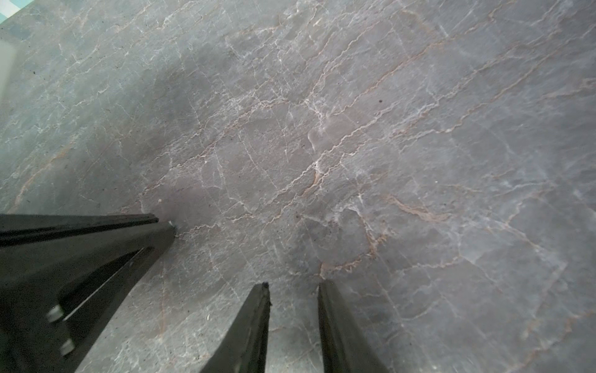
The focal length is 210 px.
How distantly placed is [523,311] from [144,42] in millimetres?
338

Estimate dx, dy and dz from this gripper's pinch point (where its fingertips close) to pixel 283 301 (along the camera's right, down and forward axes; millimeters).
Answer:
(-6, 13, 23)

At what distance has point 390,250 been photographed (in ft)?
0.363

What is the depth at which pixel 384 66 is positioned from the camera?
137 millimetres

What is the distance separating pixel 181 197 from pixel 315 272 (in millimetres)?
108

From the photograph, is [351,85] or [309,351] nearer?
[309,351]

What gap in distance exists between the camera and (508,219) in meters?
0.101

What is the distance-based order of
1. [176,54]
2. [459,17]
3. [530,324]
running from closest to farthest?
[530,324] < [459,17] < [176,54]

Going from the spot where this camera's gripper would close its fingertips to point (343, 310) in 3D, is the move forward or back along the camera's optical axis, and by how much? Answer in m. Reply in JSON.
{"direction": "back", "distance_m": 0.017}

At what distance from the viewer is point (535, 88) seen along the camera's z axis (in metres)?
0.111

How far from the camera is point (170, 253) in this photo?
0.145 metres

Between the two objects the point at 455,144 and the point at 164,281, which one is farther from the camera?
the point at 164,281

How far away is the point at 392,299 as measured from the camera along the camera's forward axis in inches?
4.14

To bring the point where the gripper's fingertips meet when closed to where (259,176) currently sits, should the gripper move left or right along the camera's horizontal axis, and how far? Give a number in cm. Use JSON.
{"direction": "left", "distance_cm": 2.4}

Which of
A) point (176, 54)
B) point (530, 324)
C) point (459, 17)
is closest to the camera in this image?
point (530, 324)

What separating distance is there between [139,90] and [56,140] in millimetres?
107

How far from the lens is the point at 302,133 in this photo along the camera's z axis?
0.141 meters

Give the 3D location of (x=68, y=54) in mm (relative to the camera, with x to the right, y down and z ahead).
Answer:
(-271, -141, 250)

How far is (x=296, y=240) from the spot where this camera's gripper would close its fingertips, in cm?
3.4

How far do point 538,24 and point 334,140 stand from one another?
0.424ft

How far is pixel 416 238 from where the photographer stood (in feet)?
0.358

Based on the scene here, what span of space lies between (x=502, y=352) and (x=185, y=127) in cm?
22.4

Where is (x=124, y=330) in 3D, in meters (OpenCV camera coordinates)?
(-0.114, 0.094, 0.140)

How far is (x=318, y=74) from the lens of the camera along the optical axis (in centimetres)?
14.9

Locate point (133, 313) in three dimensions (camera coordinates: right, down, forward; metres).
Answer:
(-0.108, 0.084, 0.141)

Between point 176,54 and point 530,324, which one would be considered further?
point 176,54

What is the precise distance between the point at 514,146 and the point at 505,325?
0.080m
